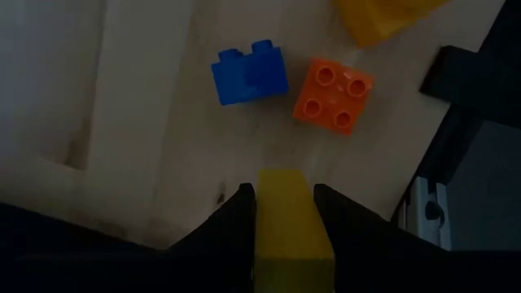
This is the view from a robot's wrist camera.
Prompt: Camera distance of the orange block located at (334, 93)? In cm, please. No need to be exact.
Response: It's 12 cm away.

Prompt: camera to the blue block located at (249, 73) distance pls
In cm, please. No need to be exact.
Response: 11 cm from the camera.

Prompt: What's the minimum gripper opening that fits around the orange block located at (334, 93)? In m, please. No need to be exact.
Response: About 0.03 m.

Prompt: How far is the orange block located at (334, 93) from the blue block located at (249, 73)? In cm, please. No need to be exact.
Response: The distance is about 4 cm.

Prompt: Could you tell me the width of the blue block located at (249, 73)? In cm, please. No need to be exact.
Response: Probably around 2 cm.

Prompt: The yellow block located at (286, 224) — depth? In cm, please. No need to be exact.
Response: Roughly 9 cm from the viewpoint.

